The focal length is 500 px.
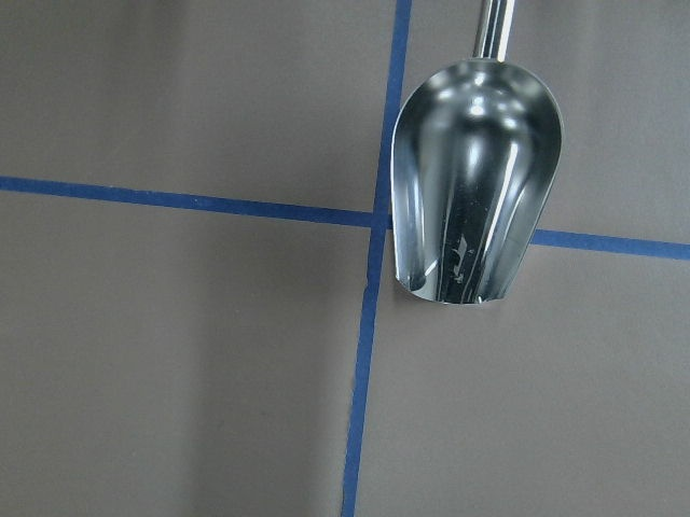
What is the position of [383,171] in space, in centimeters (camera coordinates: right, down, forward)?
(2.5, -5.7, 33.6)

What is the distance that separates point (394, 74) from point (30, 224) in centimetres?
27.7

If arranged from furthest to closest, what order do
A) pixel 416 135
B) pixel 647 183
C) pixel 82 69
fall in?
1. pixel 82 69
2. pixel 647 183
3. pixel 416 135

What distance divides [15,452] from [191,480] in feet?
0.431

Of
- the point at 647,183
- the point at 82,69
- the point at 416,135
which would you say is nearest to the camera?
the point at 416,135

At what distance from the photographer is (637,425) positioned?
1.062 ft

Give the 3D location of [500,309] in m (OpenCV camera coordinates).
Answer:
(0.102, 0.035, 0.330)

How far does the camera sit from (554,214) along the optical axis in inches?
12.87

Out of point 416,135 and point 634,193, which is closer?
point 416,135

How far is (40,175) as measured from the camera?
1.163 feet

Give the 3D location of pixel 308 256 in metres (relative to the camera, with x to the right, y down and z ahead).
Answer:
(-0.026, 0.000, 0.340)

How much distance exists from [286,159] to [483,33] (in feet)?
0.477

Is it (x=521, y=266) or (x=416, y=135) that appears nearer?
(x=416, y=135)

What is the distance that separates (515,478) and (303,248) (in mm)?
209

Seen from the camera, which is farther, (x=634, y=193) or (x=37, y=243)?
(x=37, y=243)

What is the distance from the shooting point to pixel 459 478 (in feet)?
1.091

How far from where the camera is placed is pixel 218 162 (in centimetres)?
34.5

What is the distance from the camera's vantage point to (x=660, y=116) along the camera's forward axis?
32.2 centimetres

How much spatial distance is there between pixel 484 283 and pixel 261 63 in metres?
0.210

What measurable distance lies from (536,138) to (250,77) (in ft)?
0.630

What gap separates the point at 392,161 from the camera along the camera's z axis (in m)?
0.297

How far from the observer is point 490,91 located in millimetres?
286

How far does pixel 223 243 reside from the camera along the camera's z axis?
0.344 metres
